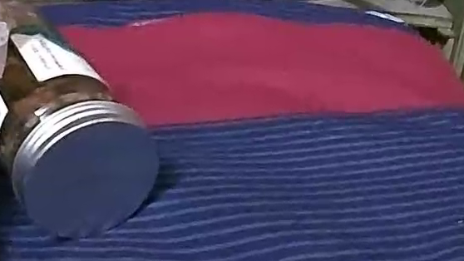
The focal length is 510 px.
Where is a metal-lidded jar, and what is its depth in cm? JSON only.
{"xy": [77, 151], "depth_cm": 18.2}
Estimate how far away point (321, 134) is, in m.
0.238
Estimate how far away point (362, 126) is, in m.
0.239
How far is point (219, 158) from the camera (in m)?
0.232
